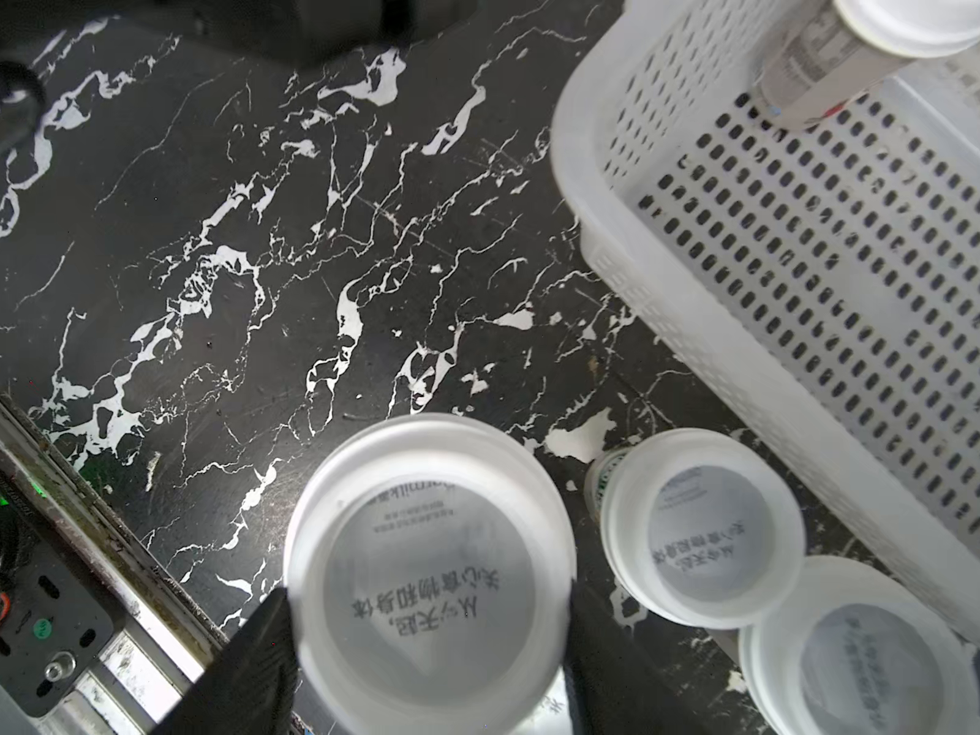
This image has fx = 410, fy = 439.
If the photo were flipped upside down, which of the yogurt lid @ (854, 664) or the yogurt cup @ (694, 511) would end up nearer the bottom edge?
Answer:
the yogurt cup
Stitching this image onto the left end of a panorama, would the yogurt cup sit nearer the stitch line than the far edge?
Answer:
yes
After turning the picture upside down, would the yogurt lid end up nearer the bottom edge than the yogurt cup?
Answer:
no
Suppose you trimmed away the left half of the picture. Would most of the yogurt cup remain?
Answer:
yes
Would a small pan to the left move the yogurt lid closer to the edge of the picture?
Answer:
yes
